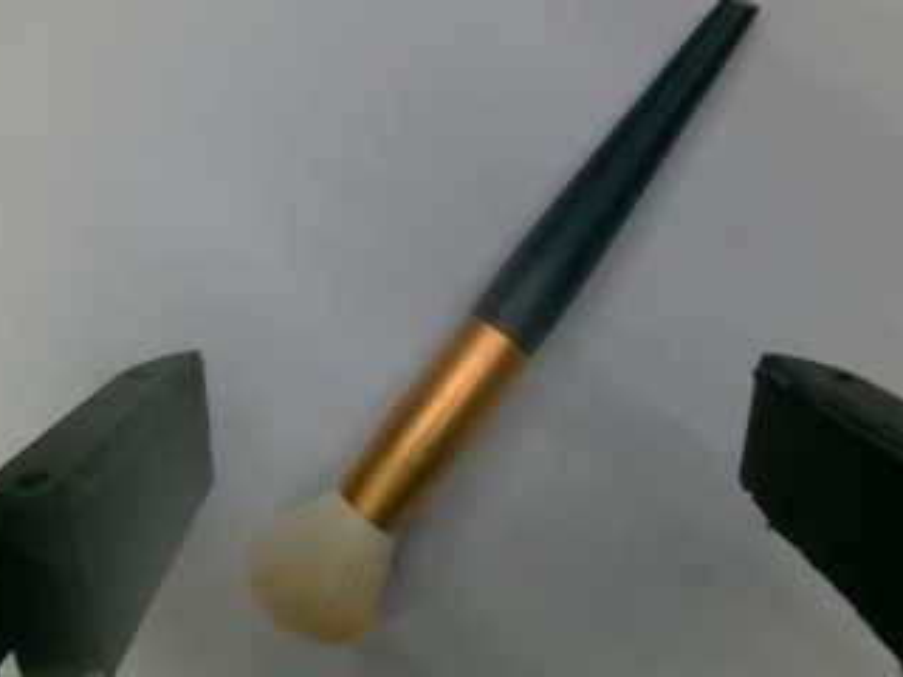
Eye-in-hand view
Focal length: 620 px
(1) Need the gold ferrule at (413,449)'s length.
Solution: close to 4.6 centimeters
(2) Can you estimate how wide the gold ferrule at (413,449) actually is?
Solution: 1.6 centimeters wide.
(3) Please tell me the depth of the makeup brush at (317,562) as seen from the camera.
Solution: About 11.8 centimeters.
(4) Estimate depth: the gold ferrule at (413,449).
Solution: Around 12.5 centimeters.
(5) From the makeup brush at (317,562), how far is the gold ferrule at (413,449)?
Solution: roughly 2.8 centimeters
